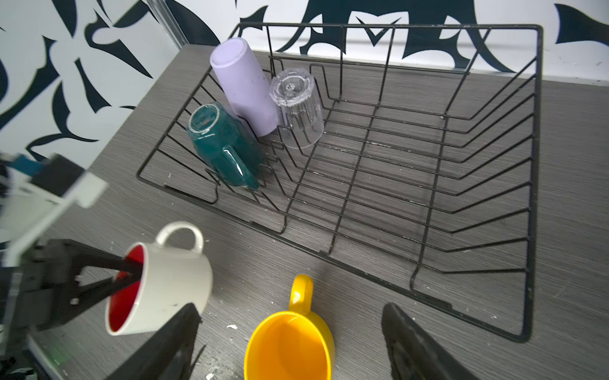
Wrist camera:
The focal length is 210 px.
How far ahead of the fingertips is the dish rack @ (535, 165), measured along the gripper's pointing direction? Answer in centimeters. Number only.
11.6
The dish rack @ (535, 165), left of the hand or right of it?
right
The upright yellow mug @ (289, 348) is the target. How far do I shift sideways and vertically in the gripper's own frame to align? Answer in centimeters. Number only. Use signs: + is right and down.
(0.1, 20.1)
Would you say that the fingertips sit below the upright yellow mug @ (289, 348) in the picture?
no
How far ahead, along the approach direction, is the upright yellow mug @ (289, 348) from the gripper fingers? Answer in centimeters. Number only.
9.5
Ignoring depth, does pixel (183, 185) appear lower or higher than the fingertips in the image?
higher
